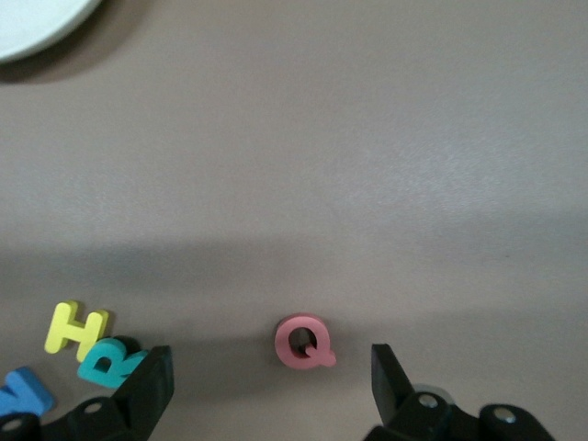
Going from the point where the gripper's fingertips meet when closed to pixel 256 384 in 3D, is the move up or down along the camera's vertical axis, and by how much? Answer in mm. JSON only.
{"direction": "down", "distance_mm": 41}

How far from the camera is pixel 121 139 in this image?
22.0 cm

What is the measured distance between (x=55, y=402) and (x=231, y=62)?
0.787 ft

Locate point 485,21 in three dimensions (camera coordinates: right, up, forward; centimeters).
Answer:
(11.7, 12.4, 21.7)

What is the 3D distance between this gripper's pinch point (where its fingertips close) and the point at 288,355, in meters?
0.05

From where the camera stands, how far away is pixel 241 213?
0.22 meters

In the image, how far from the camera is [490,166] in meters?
0.22

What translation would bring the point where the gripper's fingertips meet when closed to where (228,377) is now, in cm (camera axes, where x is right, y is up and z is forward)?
(-3.1, -3.6, 5.5)

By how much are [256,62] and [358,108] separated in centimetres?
7.0

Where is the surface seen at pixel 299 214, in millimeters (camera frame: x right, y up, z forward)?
(2, 5, 219)

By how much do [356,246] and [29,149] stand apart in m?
0.21

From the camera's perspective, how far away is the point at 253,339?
21.9 centimetres

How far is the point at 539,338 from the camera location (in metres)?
0.21

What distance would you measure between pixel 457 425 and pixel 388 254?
0.407 feet

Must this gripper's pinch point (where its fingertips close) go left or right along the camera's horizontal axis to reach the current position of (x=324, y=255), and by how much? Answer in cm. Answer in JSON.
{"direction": "right", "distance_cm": 2.8}

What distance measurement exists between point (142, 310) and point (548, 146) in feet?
0.89

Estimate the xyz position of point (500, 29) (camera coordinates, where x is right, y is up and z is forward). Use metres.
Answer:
(0.126, 0.119, 0.217)

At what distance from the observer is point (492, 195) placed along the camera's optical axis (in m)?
0.22

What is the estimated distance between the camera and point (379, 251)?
21.8 centimetres

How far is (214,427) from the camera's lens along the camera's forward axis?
0.717 ft

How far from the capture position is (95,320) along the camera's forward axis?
213 millimetres

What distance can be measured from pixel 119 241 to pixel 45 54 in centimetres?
12.6
